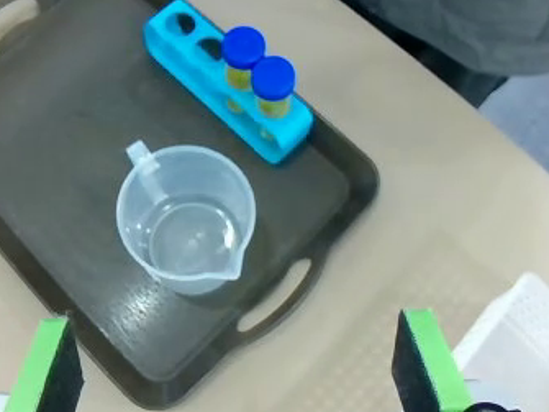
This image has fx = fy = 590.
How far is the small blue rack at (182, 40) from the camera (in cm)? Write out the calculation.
Real span ≈ 17.4 cm
Edges: (157, 14), (298, 144)
Span in pixels = sqrt((298 - 157)^2 + (144 - 14)^2) = 192 px
Distance = focal length * real span / span in pixels = 590 * 17.4 / 192 = 53.5 cm
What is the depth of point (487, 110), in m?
1.549
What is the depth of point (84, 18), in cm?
59.1
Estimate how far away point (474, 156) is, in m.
0.544
